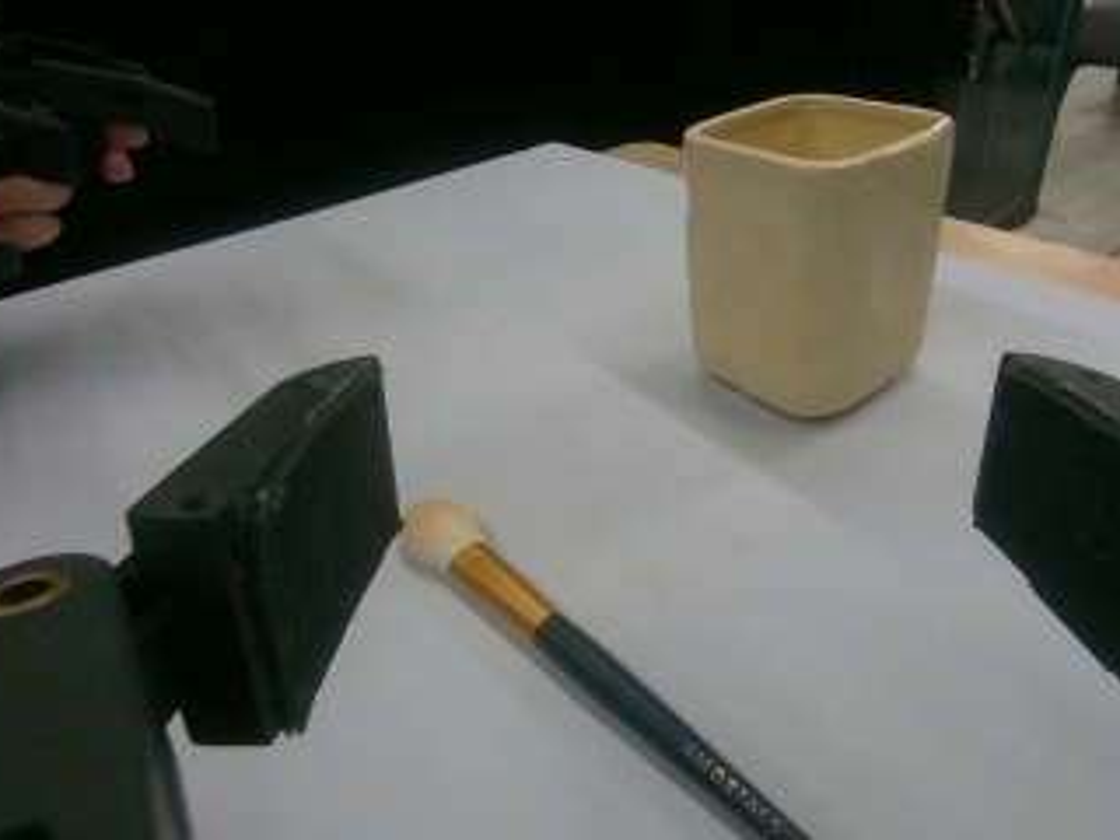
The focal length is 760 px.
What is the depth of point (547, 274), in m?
0.472
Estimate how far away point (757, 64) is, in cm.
114.3
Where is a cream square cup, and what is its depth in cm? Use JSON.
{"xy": [813, 246], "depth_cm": 26.9}
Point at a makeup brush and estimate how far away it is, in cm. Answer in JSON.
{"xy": [593, 670], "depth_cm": 21.6}
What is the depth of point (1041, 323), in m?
0.373
